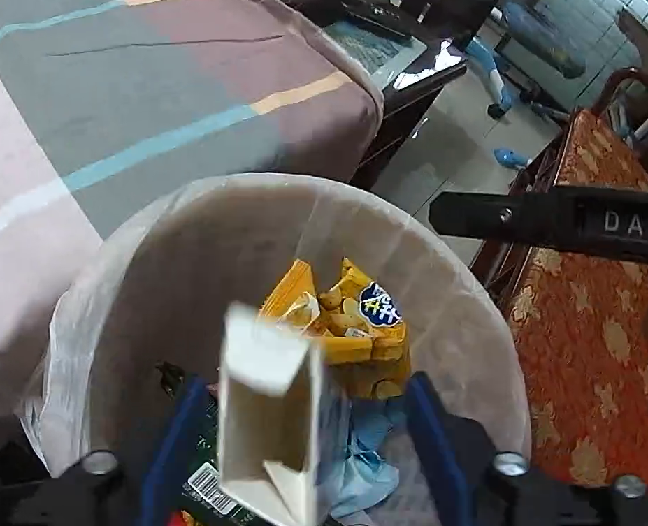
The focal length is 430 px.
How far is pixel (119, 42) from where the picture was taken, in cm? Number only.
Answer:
30.9
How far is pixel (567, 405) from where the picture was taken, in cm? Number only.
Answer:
41.7
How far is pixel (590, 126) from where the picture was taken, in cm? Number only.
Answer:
95.9
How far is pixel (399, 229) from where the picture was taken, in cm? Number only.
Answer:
29.8
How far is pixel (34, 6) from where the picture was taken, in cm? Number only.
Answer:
30.0
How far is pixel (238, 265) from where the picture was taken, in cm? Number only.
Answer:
29.2
